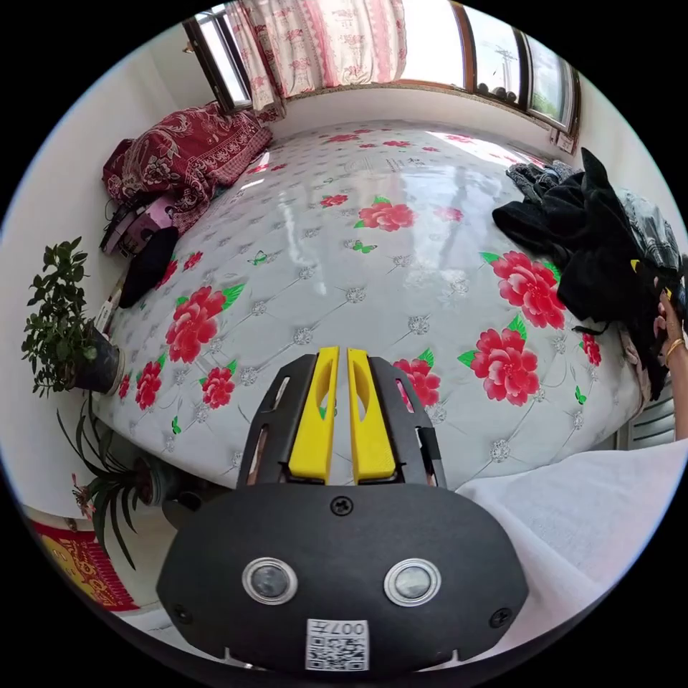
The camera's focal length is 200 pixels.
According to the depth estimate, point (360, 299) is 35 cm from the camera.
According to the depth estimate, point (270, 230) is 48 cm from the camera.
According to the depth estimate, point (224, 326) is 37 cm from the camera.
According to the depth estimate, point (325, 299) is 36 cm from the camera.
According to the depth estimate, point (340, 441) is 26 cm from the camera.
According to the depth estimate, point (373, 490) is 5 cm from the camera.
